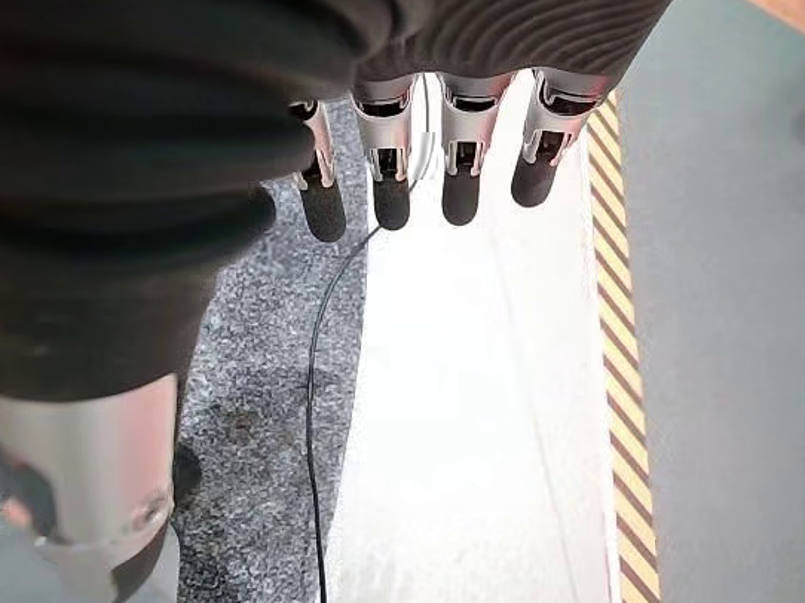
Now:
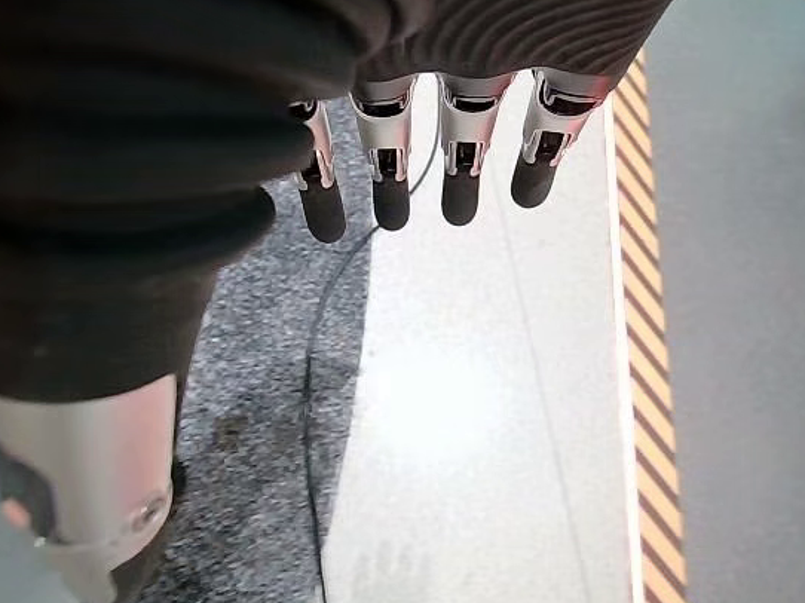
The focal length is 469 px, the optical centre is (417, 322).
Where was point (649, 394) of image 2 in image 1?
[622, 382]
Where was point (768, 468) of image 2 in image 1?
[729, 449]
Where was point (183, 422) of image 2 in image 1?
[196, 419]
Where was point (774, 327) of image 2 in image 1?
[734, 320]
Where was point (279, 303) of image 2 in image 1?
[284, 305]
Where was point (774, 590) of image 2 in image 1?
[736, 561]
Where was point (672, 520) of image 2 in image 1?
[643, 498]
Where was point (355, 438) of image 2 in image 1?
[356, 430]
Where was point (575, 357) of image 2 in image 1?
[555, 350]
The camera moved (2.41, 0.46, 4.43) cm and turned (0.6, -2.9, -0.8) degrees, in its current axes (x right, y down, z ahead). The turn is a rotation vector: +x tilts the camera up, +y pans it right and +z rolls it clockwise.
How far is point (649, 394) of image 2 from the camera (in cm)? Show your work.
Same point in image 1: (622, 382)
Lens distortion: small
Corrected for the turn = (622, 382) rotated by (-0.6, 2.9, 0.8) degrees = (650, 392)
Shift in y = 392 - 394 = -2 px, too small to triangulate
Depth by eye ≈ 79.5 cm
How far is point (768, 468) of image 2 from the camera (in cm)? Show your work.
Same point in image 1: (729, 449)
Lens distortion: small
Corrected for the turn = (729, 449) rotated by (-0.6, 2.9, 0.8) degrees = (764, 464)
Shift in x = 764 - 768 = -4 px, too small to triangulate
Depth by eye ≈ 87.6 cm
